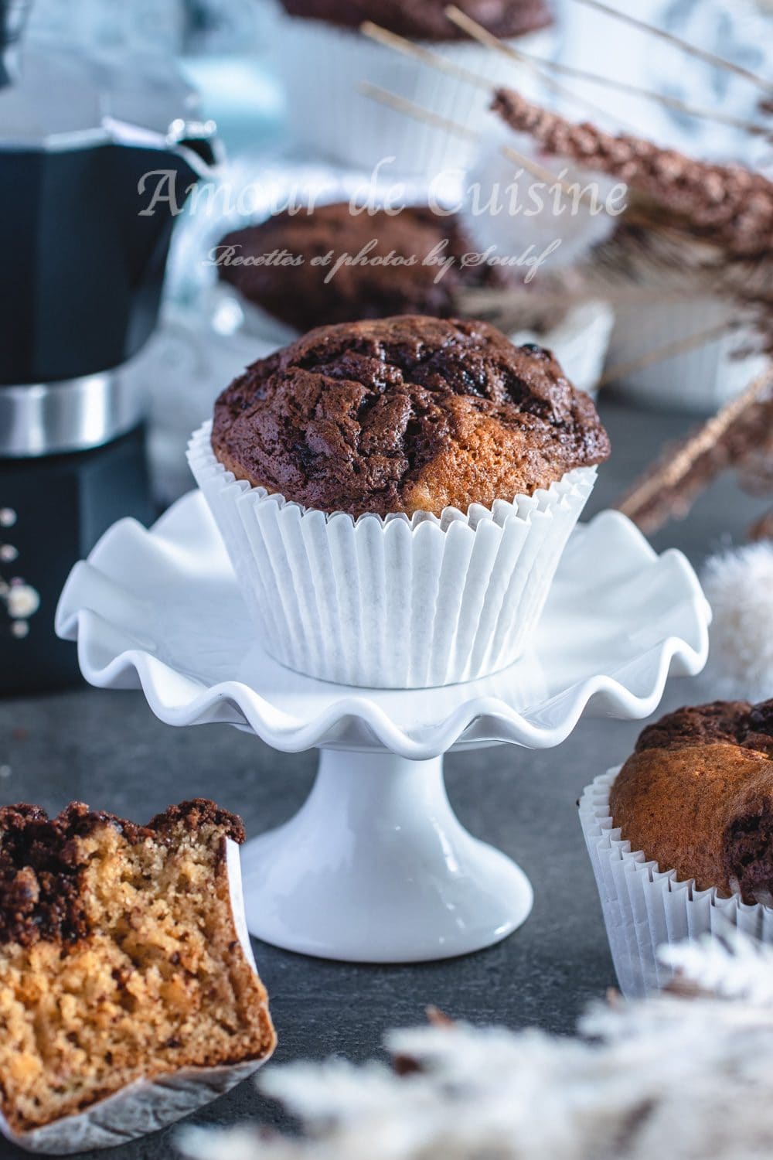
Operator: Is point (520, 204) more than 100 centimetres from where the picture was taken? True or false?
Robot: False.
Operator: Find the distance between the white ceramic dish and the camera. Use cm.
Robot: About 40.2 centimetres from the camera.
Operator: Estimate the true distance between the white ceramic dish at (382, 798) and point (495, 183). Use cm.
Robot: About 17.8 centimetres.
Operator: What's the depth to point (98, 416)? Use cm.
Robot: The depth is 49.5 centimetres.
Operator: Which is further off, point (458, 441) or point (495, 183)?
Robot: Looks like point (495, 183).
